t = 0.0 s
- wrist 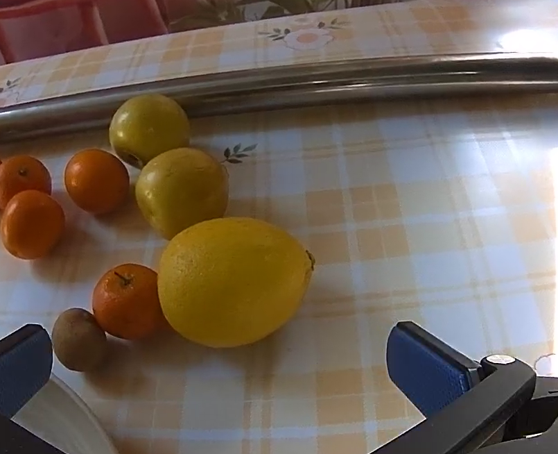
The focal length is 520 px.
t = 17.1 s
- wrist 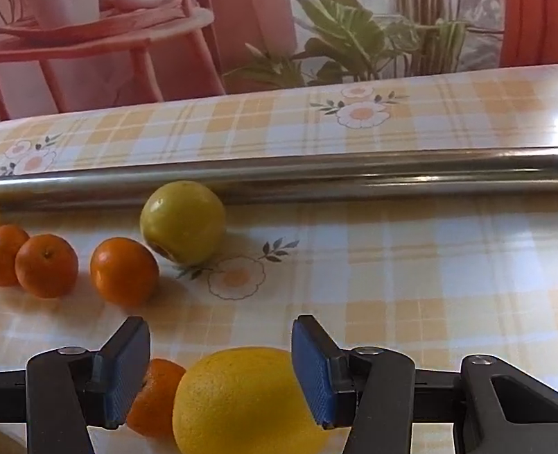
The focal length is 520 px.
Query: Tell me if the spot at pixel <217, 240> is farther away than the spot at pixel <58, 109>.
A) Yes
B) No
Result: B
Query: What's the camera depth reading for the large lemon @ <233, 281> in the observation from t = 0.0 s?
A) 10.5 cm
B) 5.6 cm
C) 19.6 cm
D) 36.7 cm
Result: C
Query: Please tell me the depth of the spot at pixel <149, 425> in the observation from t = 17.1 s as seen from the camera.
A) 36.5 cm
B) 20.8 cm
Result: B
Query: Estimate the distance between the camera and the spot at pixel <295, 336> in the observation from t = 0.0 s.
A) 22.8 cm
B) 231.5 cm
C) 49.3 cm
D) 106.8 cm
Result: A
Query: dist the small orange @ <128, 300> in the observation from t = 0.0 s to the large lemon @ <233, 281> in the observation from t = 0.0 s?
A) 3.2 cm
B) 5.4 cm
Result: B
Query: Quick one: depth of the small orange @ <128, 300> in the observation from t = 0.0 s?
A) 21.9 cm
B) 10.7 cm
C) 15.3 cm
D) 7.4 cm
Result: A
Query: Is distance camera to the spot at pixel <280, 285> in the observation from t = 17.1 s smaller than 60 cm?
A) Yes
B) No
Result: A
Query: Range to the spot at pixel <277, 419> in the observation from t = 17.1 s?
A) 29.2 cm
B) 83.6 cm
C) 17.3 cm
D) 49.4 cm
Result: C
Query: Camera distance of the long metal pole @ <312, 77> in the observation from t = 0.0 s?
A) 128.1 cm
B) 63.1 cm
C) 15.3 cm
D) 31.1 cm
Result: D
